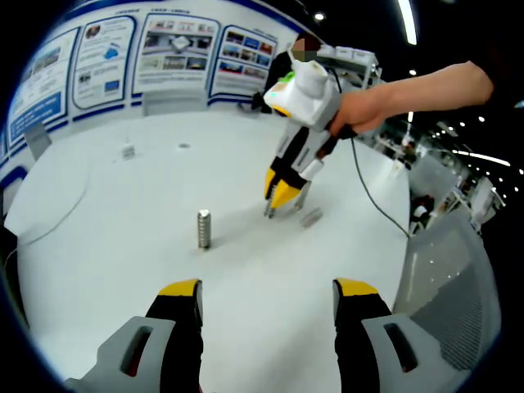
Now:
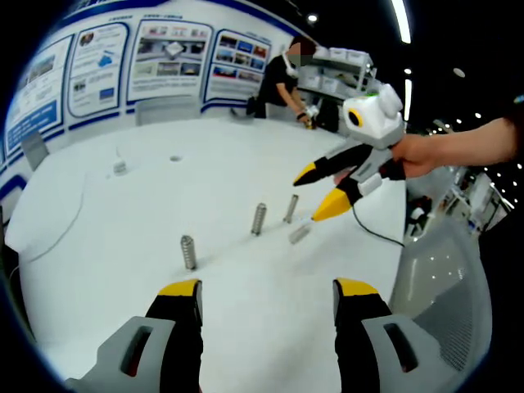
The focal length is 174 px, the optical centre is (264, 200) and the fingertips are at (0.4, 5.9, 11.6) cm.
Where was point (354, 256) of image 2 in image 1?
[363, 243]
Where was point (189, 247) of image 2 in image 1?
[205, 222]
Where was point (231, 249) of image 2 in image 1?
[243, 231]
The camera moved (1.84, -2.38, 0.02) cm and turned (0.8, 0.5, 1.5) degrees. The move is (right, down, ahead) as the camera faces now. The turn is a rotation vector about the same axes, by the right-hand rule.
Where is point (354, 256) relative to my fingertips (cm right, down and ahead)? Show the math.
Match in image 1: (363, 243)
Lens distortion: too large to triangulate
Depth by eye ~ 27.5 cm
Right of the camera ~ 16.2 cm
Down from the camera ~ 10.2 cm
Offset = (right, down, depth) - fingertips = (16.2, 10.2, 27.5) - (0.4, 5.9, 11.6) = (15.8, 4.3, 15.9) cm
Is that point where the fingertips would close? no
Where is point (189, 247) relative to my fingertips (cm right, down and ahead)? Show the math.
Match in image 1: (205, 222)
Lens distortion: too large to triangulate
Depth by eye ~ 17.5 cm
Right of the camera ~ -8.3 cm
Down from the camera ~ 5.2 cm
Offset = (right, down, depth) - fingertips = (-8.3, 5.2, 17.5) - (0.4, 5.9, 11.6) = (-8.7, -0.7, 5.9) cm
Is that point where the fingertips would close? no
